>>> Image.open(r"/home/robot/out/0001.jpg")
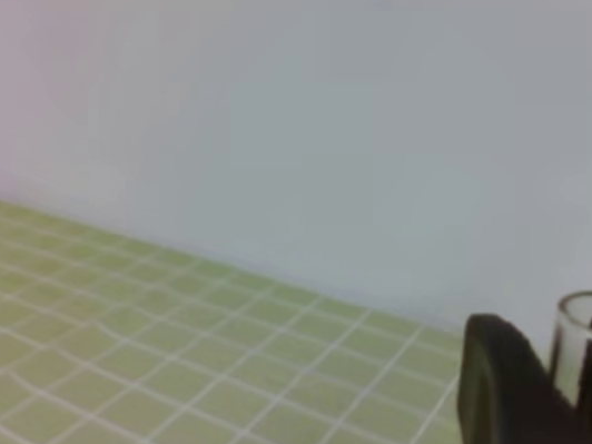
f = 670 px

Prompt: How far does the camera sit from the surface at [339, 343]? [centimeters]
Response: about 53.0 cm

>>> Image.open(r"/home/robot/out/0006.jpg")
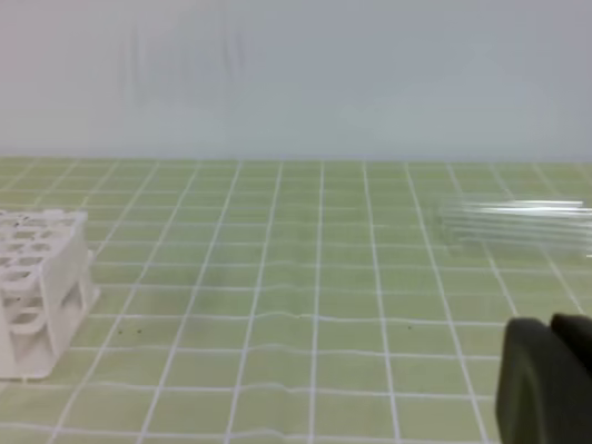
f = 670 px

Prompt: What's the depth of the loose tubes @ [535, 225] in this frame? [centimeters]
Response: about 62.1 cm

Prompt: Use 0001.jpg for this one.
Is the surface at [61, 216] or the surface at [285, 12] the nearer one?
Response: the surface at [285, 12]

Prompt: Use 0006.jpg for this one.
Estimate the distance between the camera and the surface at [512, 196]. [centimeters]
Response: about 68.7 cm

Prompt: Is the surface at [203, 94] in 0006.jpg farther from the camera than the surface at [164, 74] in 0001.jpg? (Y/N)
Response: Y

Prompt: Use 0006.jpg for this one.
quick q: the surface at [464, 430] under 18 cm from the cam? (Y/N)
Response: N

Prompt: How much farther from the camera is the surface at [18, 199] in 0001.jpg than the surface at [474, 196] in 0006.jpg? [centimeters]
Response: 13.7 cm

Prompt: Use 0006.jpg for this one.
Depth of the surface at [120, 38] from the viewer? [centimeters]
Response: about 74.6 cm

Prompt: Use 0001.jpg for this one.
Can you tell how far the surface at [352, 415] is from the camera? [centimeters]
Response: about 44.5 cm

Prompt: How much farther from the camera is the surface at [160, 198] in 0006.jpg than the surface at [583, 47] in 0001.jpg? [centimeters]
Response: 23.7 cm

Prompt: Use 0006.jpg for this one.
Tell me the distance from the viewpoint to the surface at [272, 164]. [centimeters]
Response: about 77.7 cm

